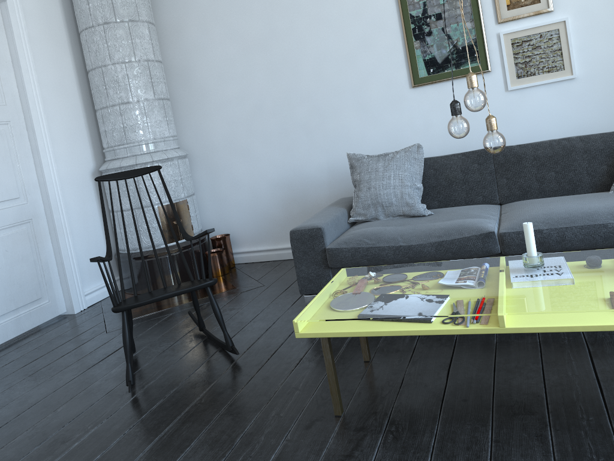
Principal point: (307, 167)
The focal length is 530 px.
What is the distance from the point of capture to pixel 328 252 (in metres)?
3.06

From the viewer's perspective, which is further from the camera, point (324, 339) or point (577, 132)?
point (577, 132)

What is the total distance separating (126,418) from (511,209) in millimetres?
2336

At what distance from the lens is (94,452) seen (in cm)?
200

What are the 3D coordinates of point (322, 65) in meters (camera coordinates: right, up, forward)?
(0.12, 0.80, 4.15)

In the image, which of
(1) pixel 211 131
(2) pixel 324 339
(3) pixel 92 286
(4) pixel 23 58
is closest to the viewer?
(2) pixel 324 339

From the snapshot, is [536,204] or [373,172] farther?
[373,172]

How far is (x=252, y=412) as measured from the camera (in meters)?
2.08

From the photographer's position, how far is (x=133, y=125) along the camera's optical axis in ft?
13.6

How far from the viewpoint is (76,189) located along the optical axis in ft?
13.7

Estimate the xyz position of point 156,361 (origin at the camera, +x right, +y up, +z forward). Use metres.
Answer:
(-0.79, -1.02, 2.78)

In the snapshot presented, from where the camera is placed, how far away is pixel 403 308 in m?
10.5

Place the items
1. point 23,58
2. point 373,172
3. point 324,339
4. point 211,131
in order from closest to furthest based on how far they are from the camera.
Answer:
point 324,339 → point 373,172 → point 23,58 → point 211,131

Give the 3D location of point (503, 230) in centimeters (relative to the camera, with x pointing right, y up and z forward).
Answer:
(102, -33, 274)

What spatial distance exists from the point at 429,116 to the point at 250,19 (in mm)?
1652

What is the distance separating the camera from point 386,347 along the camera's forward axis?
244cm

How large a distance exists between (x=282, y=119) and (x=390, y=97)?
90 centimetres

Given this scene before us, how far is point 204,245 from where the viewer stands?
4455 millimetres

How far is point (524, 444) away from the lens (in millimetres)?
1608

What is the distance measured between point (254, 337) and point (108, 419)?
2.78 ft

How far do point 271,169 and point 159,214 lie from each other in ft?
3.18

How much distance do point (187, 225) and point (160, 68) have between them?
4.33 ft

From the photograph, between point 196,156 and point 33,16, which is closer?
point 33,16
